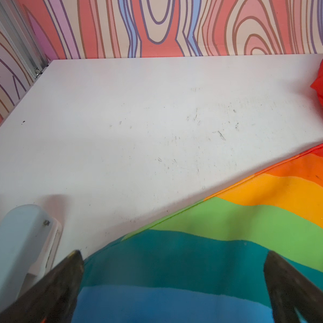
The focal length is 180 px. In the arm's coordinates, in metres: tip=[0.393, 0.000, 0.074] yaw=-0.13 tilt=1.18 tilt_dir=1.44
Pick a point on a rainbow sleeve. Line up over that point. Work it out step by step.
Rainbow sleeve: at (274, 223)
Where the gripper would land: (170, 278)
Gap right in the image ≈ 0.084 m
Gap up in the image ≈ 0.034 m
Image right, in the arm's axes = (cos(yaw), sin(yaw)) = (cos(-0.13), sin(-0.13)) = (0.992, -0.130)
Image up, in the arm's axes = (-sin(yaw), cos(yaw)) = (0.130, 0.992)
Move = gap right * image right + gap up * image up = 0.084 * (0.992, -0.130) + 0.034 * (0.130, 0.992) = (0.088, 0.023) m
New position = tip + move = (0.393, 0.000) + (0.088, 0.023) = (0.481, 0.023) m
Distance to move = sqrt(0.088^2 + 0.023^2) = 0.091 m
Lined up before the move (within 0.02 m)? 0.091 >= 0.02, so no
